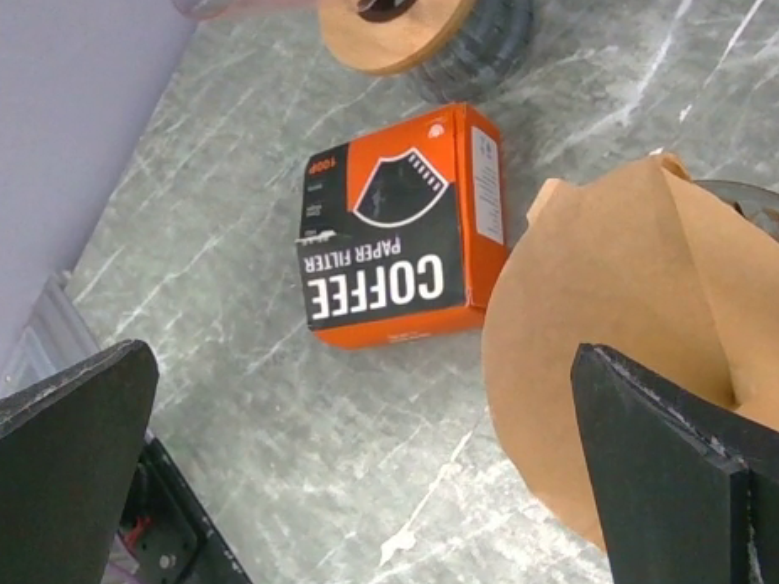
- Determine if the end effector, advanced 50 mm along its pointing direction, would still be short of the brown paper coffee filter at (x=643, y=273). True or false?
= True
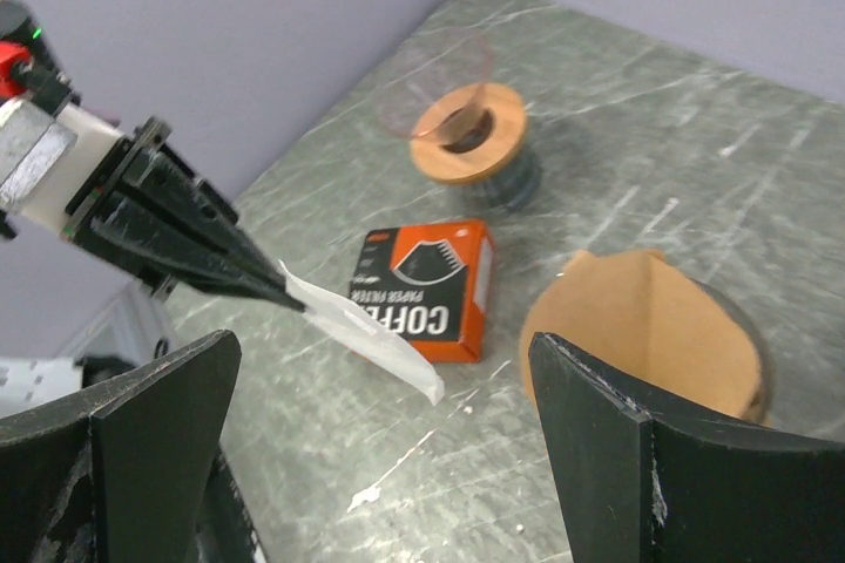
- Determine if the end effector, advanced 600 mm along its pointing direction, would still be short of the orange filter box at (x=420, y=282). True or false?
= False
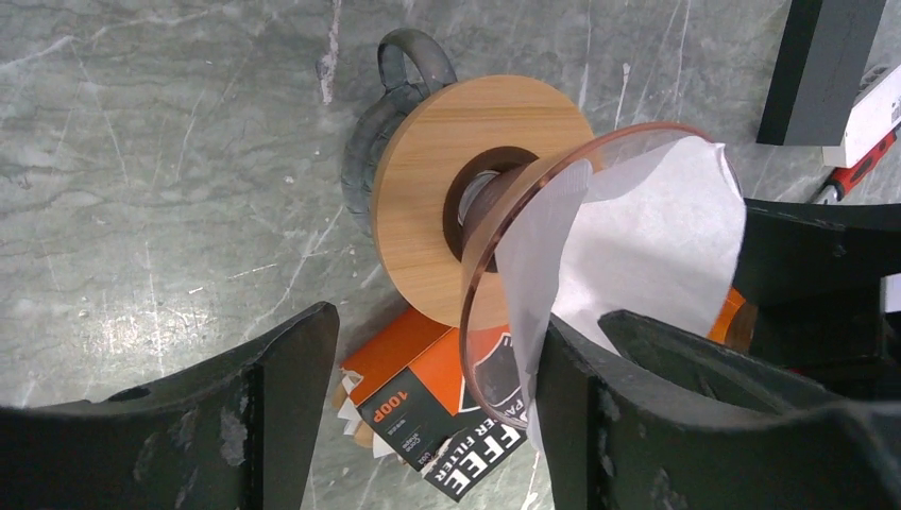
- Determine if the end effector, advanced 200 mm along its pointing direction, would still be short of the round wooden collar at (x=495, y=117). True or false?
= False
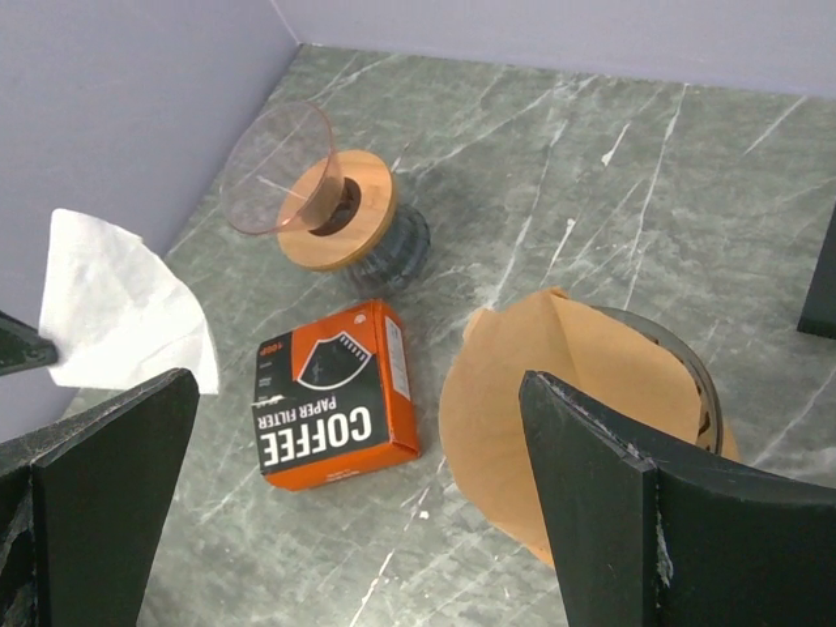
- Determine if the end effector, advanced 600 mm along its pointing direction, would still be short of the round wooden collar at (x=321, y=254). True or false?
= False
